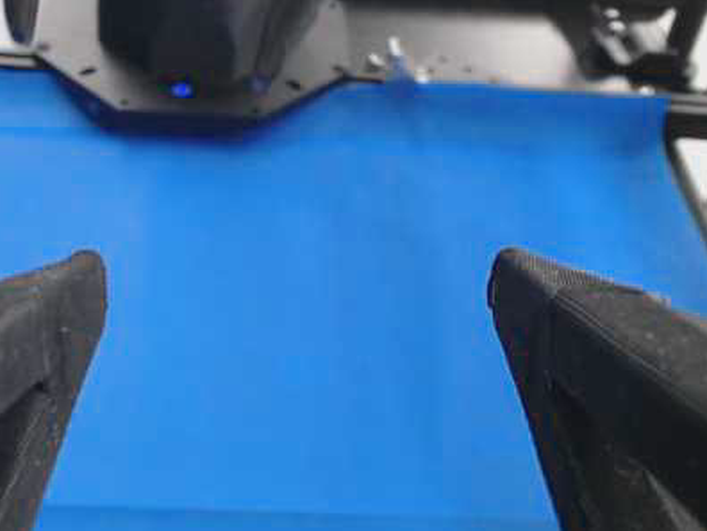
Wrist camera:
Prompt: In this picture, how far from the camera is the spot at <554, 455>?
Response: 14.1 cm

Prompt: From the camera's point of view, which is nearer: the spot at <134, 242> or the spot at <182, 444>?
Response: The spot at <182, 444>

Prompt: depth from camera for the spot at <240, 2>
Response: 65.0 cm

